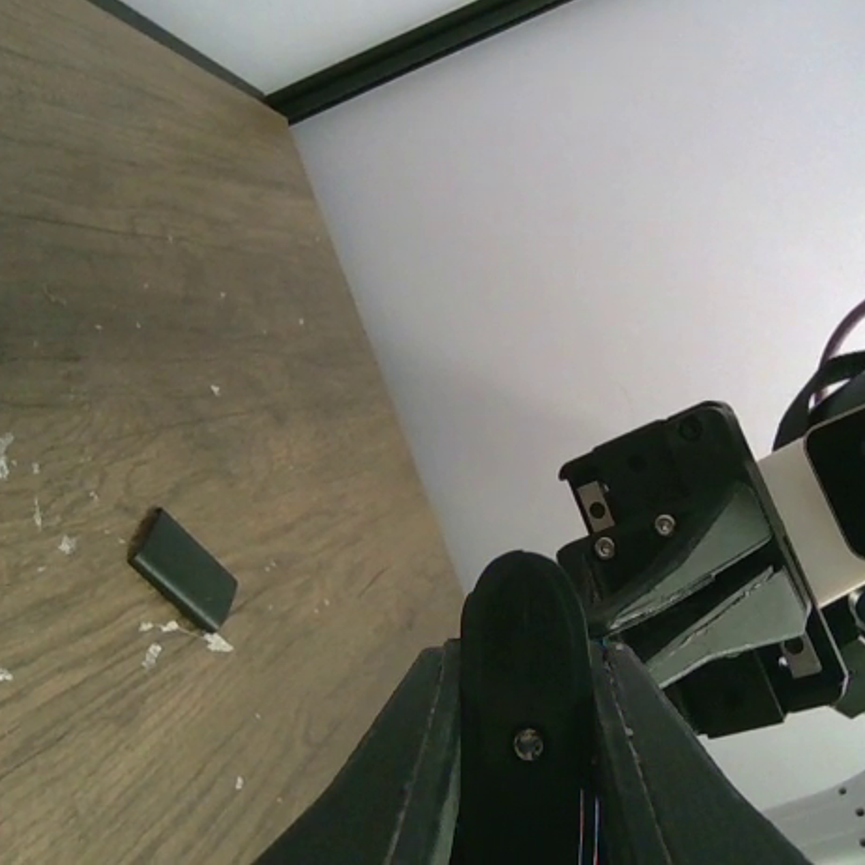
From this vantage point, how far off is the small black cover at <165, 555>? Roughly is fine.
37 cm.
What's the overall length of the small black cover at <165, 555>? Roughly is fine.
7 cm.
